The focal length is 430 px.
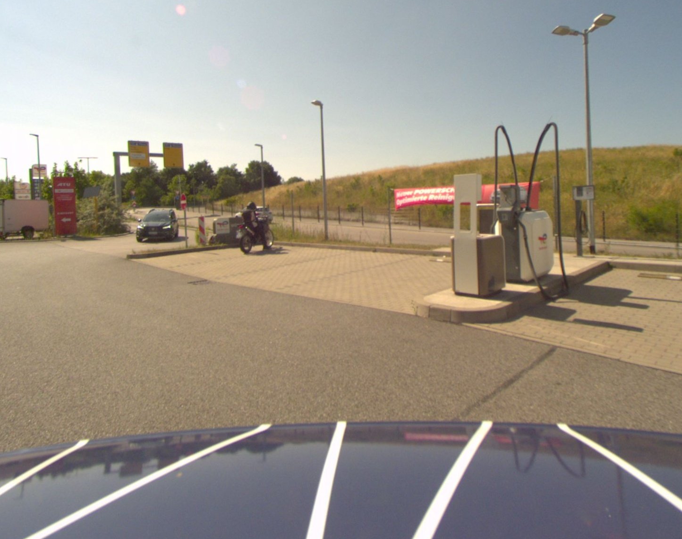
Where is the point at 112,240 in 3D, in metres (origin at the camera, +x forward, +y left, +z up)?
(24.23, 12.88, 1.73)

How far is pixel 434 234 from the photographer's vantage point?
2479 centimetres

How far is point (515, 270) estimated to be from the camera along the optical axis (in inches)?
256

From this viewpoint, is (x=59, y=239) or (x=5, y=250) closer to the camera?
(x=5, y=250)

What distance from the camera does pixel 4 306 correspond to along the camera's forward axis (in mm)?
8385

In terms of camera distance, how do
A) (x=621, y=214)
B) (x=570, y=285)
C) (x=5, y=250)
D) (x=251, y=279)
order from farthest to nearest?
(x=621, y=214) → (x=5, y=250) → (x=251, y=279) → (x=570, y=285)

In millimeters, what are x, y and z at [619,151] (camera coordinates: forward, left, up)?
(46719, -31201, 13281)

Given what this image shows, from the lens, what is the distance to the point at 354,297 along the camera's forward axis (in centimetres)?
798

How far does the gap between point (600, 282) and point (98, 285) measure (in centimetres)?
1060

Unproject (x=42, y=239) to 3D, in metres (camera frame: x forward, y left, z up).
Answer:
(25.02, 17.34, 1.86)

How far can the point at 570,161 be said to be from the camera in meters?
39.8

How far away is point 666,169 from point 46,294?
4095 centimetres

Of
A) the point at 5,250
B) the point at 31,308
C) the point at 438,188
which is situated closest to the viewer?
the point at 31,308

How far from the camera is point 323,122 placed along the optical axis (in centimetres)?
1491

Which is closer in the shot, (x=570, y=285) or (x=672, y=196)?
(x=570, y=285)

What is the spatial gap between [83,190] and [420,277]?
104ft

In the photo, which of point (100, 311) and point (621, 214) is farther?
point (621, 214)

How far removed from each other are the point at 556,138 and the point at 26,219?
29.4 m

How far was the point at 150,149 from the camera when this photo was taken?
50706 millimetres

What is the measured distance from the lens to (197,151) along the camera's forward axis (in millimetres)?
51948

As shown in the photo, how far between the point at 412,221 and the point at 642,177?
17.4m

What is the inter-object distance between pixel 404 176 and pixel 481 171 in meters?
8.27

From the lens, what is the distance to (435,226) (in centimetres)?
3044
